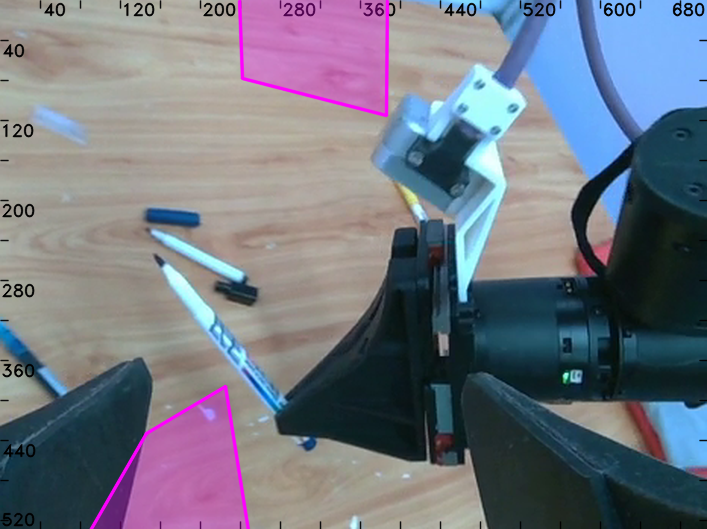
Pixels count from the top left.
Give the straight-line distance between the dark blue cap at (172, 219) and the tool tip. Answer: Close to 0.342 meters.
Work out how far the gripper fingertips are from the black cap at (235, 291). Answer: My estimate: 0.313 meters.
